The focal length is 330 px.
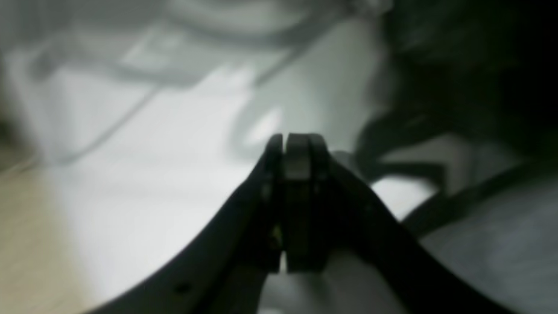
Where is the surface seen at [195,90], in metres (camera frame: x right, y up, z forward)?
(-0.042, 0.033, 0.172)

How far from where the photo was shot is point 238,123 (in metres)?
0.167

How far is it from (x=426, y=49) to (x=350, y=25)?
0.129 ft

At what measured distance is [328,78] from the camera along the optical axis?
0.167 metres

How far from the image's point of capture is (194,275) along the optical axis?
6.1 centimetres

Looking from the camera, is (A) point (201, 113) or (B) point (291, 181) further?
(A) point (201, 113)

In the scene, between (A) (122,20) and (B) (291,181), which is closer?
(B) (291,181)

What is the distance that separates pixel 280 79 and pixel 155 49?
0.067m

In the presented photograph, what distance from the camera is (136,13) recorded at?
18.0 cm

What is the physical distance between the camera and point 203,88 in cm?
17.2

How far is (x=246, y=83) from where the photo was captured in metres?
0.170

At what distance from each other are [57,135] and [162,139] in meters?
0.059

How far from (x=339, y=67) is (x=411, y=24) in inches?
1.56

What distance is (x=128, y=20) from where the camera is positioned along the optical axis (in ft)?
0.592

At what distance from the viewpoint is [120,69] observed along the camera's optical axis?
17.8 cm

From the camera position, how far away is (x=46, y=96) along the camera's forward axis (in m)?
0.184

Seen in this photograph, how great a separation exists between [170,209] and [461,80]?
5.97 inches

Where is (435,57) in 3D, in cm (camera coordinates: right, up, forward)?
(7.5, 4.8, 15.6)

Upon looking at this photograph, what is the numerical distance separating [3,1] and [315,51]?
17.4cm

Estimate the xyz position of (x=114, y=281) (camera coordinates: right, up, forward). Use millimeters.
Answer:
(-77, -59, 160)
